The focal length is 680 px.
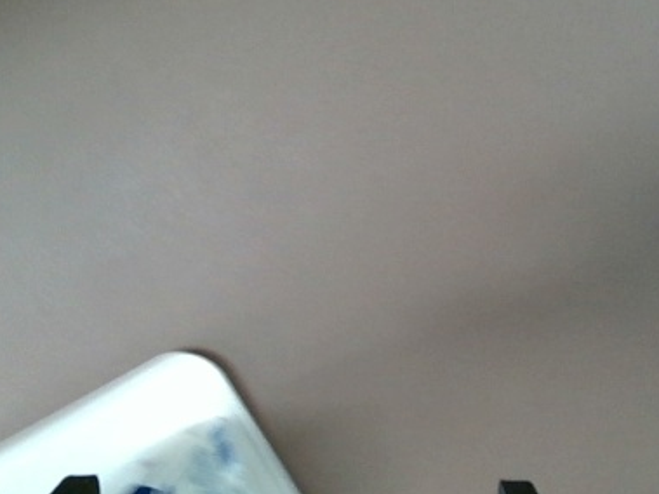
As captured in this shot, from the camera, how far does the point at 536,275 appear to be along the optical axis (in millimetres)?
464

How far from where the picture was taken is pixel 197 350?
1.657 feet

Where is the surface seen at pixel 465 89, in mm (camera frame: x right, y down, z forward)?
(92, -106, 452)

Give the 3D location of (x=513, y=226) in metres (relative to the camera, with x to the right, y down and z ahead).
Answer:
(0.127, -0.014, 0.461)

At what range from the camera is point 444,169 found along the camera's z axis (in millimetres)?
462

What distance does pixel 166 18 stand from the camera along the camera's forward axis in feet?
1.55

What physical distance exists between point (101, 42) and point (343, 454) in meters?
0.35

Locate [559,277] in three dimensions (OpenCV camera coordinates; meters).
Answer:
(0.160, 0.021, 0.462)

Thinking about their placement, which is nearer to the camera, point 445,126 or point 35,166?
point 445,126

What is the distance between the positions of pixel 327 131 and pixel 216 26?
0.10 m

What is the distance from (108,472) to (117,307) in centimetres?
13.3

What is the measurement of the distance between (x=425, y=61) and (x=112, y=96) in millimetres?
223

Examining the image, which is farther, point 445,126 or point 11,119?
point 11,119

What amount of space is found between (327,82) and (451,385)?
23.2cm

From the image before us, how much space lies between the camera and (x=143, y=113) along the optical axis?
484mm

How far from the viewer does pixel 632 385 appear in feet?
1.53

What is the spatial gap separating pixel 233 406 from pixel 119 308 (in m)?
0.11

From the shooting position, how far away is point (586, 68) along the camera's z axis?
1.443 ft

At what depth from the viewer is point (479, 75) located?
45.0 cm

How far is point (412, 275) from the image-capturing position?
47.6 centimetres

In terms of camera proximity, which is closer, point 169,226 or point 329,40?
point 329,40
